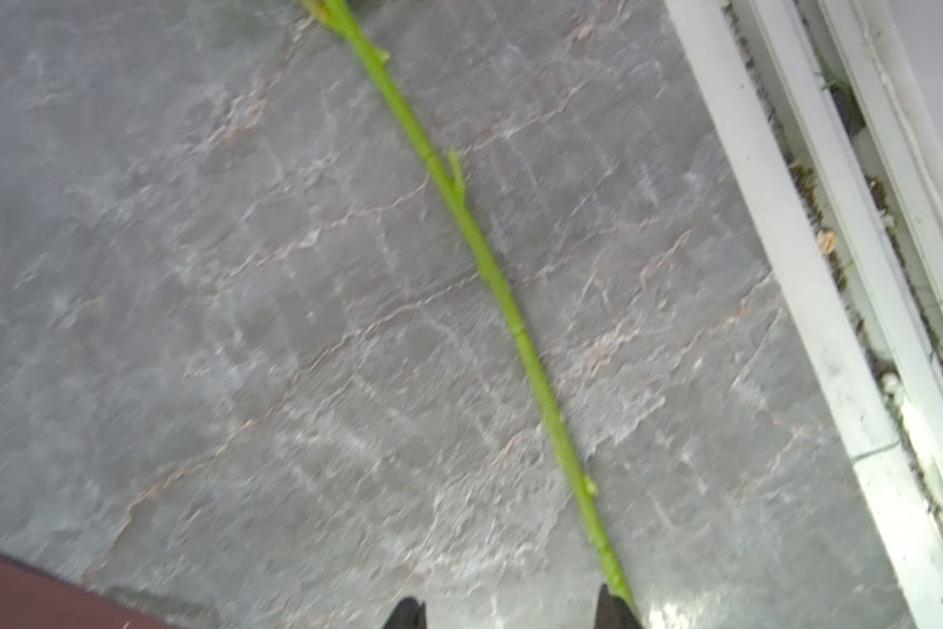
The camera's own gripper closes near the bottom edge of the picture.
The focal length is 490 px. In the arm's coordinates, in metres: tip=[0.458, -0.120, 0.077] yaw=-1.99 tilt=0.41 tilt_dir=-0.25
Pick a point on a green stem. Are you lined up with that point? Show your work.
Green stem: pixel (342, 18)
Going straight down, the gripper lands at: (517, 496)
Gap right in the image ≈ -0.050 m
Gap up in the image ≈ 0.134 m
Image right, in the arm's axes = (cos(yaw), sin(yaw)) = (cos(-1.99), sin(-1.99)) = (-0.407, -0.913)
Image up, in the arm's axes = (-sin(yaw), cos(yaw)) = (0.913, -0.407)
Move = gap right × image right + gap up × image up = -0.050 × (-0.407, -0.913) + 0.134 × (0.913, -0.407) = (0.143, -0.009) m
Target = tip + move = (0.458, -0.120) + (0.143, -0.009) = (0.601, -0.129) m
Distance to move = √(0.143² + (-0.009)²) = 0.143 m
Lined up (within 0.02 m)? 0.143 ≥ 0.02, so no
